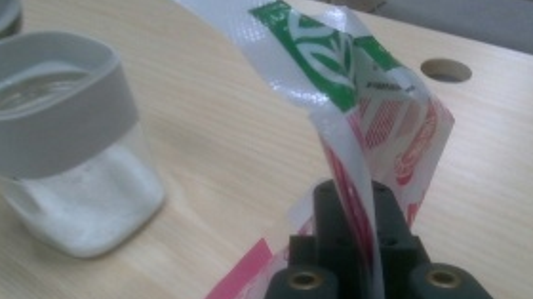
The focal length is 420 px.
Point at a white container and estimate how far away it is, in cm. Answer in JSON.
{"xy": [78, 193], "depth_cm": 21.6}
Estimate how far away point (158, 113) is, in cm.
35.5
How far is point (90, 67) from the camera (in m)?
0.228
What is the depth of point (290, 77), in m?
0.084
